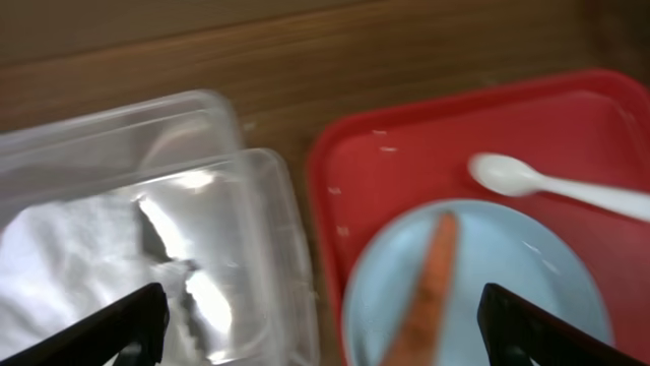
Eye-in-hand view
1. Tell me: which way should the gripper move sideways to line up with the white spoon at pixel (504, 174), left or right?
right
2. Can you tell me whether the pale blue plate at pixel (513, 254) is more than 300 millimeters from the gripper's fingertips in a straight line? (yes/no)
no
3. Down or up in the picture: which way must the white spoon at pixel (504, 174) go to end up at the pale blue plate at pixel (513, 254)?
down
